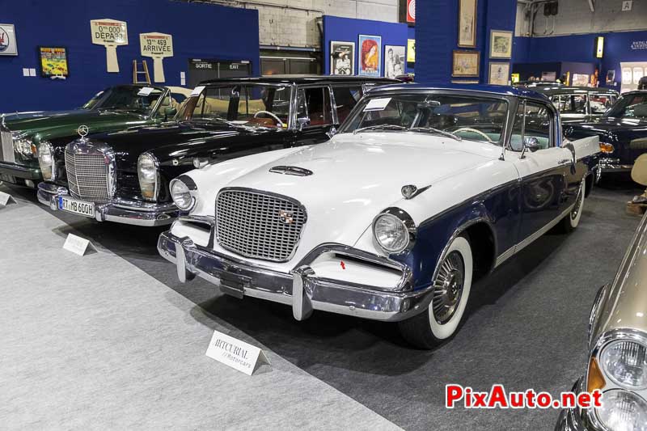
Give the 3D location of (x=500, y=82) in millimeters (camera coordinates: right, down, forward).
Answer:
(3593, -2713, 10930)

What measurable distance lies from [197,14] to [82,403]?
1342 centimetres

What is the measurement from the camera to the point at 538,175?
383cm

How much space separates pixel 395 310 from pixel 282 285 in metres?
0.61

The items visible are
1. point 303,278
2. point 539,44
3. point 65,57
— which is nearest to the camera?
point 303,278

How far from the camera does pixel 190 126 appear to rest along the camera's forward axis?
17.4 ft

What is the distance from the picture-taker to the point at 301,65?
17875 mm

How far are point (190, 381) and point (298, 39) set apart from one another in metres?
16.2

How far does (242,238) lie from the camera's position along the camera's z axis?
3.05m

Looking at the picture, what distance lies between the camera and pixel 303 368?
2910 millimetres

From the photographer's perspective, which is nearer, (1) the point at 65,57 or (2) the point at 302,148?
(2) the point at 302,148

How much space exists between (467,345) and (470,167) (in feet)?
3.47

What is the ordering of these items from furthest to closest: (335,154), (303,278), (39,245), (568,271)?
(39,245)
(568,271)
(335,154)
(303,278)

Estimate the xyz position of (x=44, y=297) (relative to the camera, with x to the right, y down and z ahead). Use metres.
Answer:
(-2.03, 0.60, 3.92)

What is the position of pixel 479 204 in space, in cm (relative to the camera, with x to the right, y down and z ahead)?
(90, -6, 309)

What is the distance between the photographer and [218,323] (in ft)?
11.4

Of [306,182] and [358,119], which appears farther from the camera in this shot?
[358,119]

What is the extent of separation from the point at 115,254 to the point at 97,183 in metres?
0.66

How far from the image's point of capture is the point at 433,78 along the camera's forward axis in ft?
33.6

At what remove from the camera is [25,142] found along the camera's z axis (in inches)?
251

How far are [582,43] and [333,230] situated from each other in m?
25.3

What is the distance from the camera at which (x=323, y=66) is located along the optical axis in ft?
58.9

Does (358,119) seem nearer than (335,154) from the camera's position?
No
